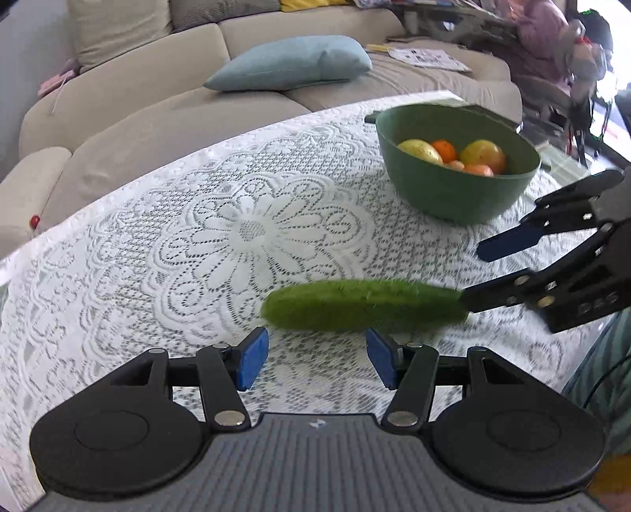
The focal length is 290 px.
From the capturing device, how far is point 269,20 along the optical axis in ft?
3.102

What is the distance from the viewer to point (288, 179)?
1.240 ft

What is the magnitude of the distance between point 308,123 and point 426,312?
0.439 metres

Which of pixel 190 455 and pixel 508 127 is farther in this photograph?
pixel 508 127

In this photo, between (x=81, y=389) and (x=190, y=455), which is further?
(x=81, y=389)

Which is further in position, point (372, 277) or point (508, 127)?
point (508, 127)

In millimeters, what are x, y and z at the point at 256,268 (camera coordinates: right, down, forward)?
(-57, 6, 277)

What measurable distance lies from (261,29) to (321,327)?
1308mm

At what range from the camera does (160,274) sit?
0.283 meters

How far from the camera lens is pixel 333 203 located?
0.335 metres

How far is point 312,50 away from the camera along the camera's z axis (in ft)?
2.071

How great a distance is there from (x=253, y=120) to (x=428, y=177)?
1.480 feet

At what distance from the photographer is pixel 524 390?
0.057 meters

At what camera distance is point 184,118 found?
2.002 feet

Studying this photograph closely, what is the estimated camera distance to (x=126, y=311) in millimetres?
253

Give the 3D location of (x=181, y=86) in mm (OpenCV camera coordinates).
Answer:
(-535, -699, 918)

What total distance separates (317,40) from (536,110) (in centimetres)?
199.7

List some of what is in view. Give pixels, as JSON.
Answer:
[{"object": "lace cloth", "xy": [189, 244]}]
